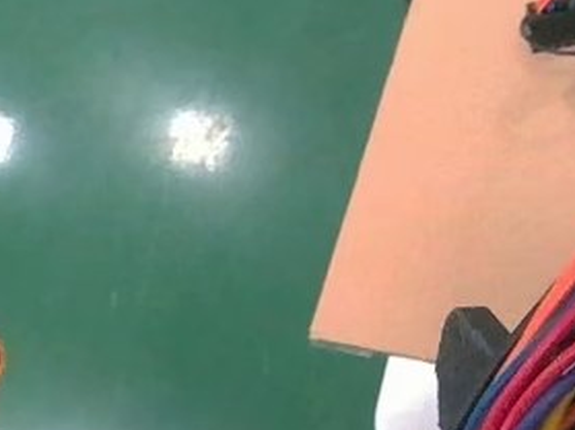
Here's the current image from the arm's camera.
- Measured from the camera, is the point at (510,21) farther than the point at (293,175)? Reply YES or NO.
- NO
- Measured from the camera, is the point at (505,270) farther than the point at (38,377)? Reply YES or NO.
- NO
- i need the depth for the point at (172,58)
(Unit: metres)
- It's about 1.93 metres away.
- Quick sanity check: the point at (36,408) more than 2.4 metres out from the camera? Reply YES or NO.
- NO
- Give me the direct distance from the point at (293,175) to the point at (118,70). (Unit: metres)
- That's roughly 0.57 metres.
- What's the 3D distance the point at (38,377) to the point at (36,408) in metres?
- Roughly 0.07 metres.
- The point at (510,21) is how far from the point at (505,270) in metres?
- They're about 0.13 metres apart.
